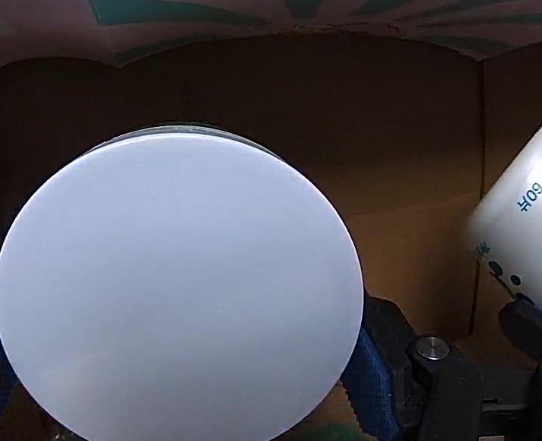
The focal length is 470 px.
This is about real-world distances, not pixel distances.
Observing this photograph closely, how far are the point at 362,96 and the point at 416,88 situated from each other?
2.6 centimetres

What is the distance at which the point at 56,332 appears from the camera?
74mm

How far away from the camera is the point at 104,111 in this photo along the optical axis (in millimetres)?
144

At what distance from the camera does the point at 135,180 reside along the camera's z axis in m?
0.070

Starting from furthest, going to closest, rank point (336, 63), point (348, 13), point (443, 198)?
point (443, 198) → point (336, 63) → point (348, 13)

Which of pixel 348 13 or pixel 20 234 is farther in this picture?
pixel 348 13

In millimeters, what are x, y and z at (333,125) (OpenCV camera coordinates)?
(24, -34, 170)

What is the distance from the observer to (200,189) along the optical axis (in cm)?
7.3

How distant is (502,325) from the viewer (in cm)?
12.8

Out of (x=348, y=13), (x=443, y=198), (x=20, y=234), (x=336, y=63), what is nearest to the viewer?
(x=20, y=234)

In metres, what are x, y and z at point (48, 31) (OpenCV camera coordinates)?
(-0.052, -0.044, 0.095)

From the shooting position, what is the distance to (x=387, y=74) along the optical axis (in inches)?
6.72

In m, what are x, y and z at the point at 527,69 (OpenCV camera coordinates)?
(0.126, -0.064, 0.192)

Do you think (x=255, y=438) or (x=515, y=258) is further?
(x=515, y=258)

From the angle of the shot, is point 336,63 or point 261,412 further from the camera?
point 336,63

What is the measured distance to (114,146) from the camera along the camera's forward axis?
69mm

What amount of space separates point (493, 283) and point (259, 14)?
17.4cm

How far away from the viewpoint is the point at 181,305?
3.01 inches

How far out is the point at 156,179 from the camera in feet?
0.233

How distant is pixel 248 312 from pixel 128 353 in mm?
22

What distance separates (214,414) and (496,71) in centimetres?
18.1

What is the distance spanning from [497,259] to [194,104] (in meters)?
0.110

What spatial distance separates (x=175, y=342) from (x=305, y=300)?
0.023 meters
